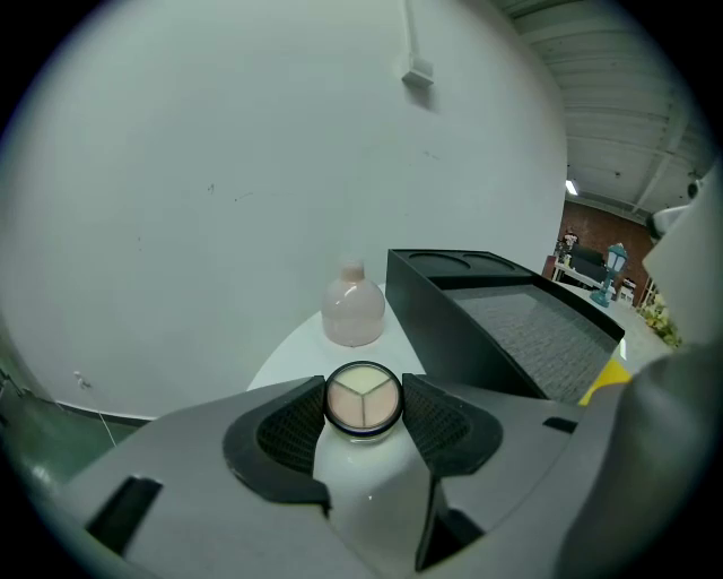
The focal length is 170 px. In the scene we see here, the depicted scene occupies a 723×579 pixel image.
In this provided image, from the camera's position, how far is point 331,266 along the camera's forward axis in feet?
1.526

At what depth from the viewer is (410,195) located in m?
0.454

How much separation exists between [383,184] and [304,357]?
450 millimetres

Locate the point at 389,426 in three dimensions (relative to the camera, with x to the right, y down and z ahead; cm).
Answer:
(1.4, 7.3, 7.7)

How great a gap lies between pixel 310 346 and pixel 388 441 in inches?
4.87

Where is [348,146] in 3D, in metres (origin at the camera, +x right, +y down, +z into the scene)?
(-0.035, -0.353, 0.341)

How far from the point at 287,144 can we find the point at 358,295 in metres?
0.395

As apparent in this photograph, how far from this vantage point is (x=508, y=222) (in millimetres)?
676

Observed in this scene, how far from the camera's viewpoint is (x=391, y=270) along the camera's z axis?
0.772 feet

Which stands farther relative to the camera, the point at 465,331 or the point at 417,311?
the point at 417,311

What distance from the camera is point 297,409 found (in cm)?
6.2

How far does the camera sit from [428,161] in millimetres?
422

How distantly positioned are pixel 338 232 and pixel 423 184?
0.299 m

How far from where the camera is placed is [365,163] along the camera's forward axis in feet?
1.226

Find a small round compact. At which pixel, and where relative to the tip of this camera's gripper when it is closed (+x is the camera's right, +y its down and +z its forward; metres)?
(363, 402), offset (-0.008, 0.008, -0.025)

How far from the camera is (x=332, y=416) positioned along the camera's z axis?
8.1 cm

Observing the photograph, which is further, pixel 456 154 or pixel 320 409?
pixel 456 154

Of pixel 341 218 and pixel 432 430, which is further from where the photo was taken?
pixel 341 218
